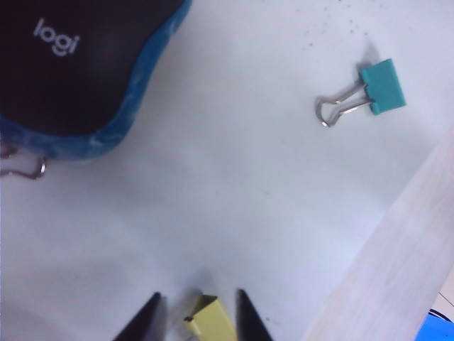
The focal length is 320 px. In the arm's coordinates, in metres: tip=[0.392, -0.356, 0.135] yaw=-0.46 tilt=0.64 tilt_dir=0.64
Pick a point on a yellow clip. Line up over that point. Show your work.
Yellow clip: pixel (211, 322)
Going straight down, the gripper lands at: (175, 263)
Gap right in the picture ≈ 0.014 m
Gap up in the picture ≈ -0.023 m
Picture right, in the arm's axes = (cos(yaw), sin(yaw)) = (cos(-0.46), sin(-0.46)) = (0.896, -0.444)
Picture up, in the arm's axes = (-sin(yaw), cos(yaw)) = (0.444, 0.896)
Move = gap right × picture right + gap up × picture up = 0.014 × (0.896, -0.444) + (-0.023) × (0.444, 0.896) = (0.002, -0.027) m
Goal = tip + move = (0.392, -0.356) + (0.002, -0.027) = (0.394, -0.383) m
Length of the move = √(0.002² + (-0.027)²) = 0.027 m
Lined up before moving (within 0.02 m)? 0.027 ≥ 0.02, so no
